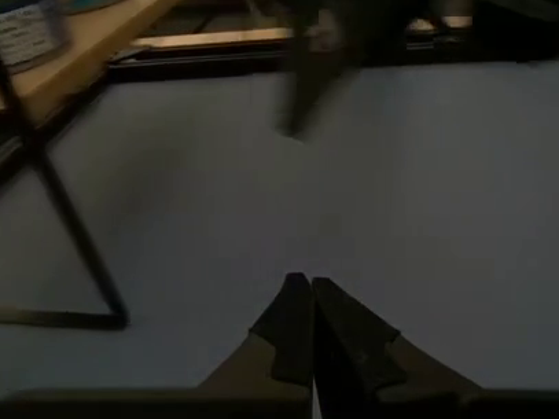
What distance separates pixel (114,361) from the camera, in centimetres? 25.7
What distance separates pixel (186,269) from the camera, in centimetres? 31.1
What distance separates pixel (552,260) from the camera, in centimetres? 27.8
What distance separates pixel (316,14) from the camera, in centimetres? 16.8
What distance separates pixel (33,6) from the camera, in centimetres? 21.9
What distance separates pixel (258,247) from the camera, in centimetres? 31.9
